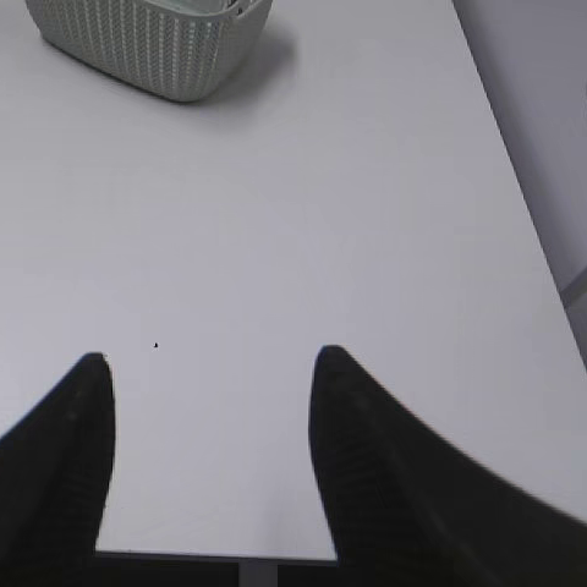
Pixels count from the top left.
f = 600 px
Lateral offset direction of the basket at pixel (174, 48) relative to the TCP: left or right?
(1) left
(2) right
1

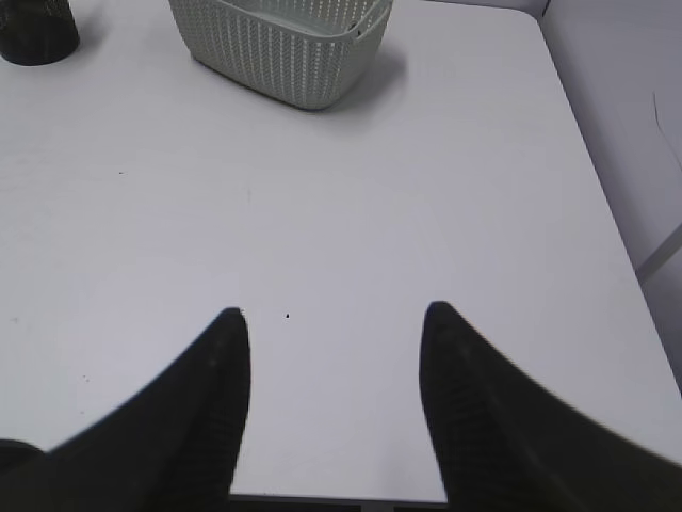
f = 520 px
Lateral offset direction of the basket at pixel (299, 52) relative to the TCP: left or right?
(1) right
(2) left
2

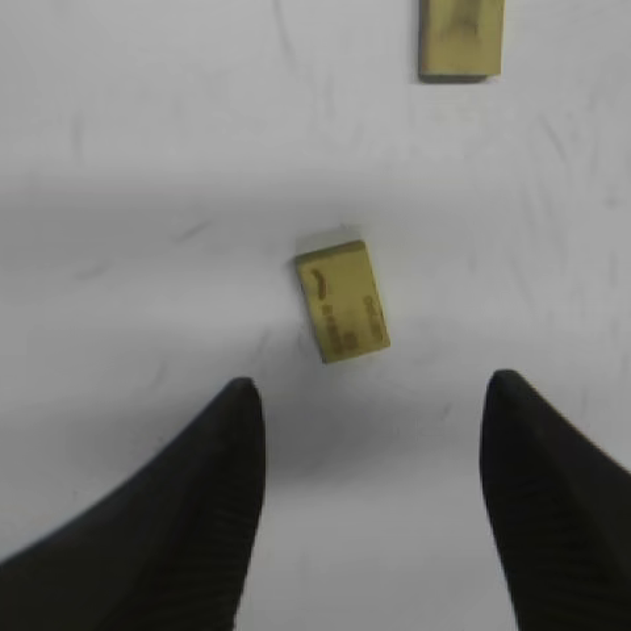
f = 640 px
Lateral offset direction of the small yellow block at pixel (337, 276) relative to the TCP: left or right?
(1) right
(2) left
2

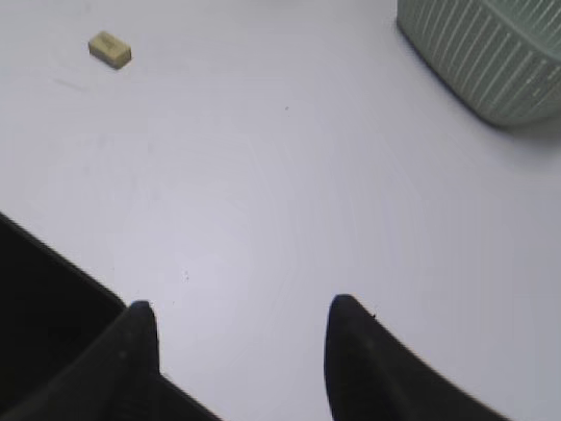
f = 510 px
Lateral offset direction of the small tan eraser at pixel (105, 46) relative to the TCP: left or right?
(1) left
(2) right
1

